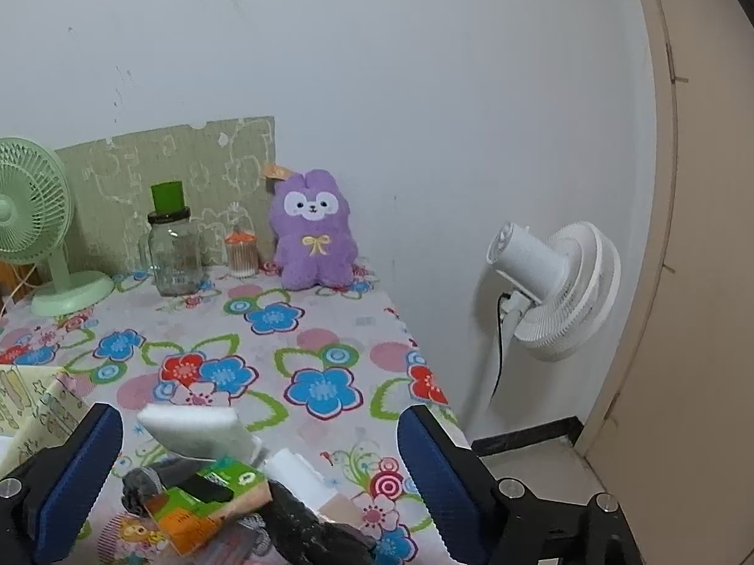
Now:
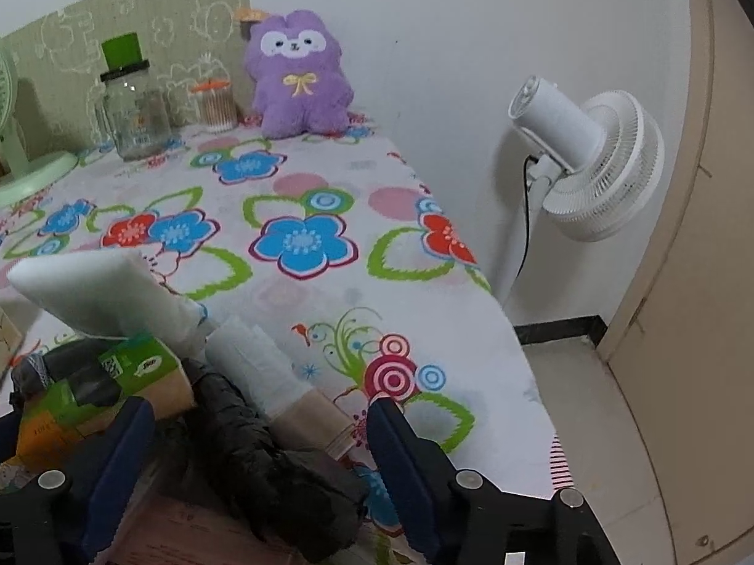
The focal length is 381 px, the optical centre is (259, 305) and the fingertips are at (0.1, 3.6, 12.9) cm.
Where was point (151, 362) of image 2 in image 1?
[248, 476]
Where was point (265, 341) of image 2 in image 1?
[304, 464]
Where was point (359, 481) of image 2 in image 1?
[371, 542]
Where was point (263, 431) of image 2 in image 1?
[315, 514]
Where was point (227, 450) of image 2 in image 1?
[295, 527]
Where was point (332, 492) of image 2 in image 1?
[359, 543]
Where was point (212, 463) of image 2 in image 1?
[283, 534]
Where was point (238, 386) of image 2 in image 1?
[291, 491]
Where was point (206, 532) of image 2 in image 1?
out of view
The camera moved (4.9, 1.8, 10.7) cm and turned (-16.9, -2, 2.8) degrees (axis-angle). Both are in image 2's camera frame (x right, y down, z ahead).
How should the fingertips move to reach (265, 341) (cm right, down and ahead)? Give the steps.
Same point in image 1: (304, 464)
Lens distortion: too large to triangulate
Depth by eye ≈ 19.0 cm
Right of the camera = (x − centre x) × depth ÷ focal length = (265 − 259) × 19.0 ÷ 381 = 0.3 cm
Down from the camera = (y − centre y) × depth ÷ focal length = (341 − 305) × 19.0 ÷ 381 = 1.8 cm
Offset = (right, down, depth) − fingertips = (0.3, 1.8, 19.0) − (0.1, 3.6, 12.9) = (0.2, -1.8, 6.1) cm
Between the fingers? no
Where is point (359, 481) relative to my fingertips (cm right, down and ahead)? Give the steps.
Same point in image 1: (371, 542)
Lens distortion: too large to triangulate
Depth by eye ≈ 12.2 cm
Right of the camera ≈ 3.6 cm
Down from the camera ≈ 6.3 cm
Offset = (right, down, depth) − fingertips = (3.6, 6.3, 12.2) − (0.1, 3.6, 12.9) = (3.5, 2.7, -0.7) cm
Between the fingers? no
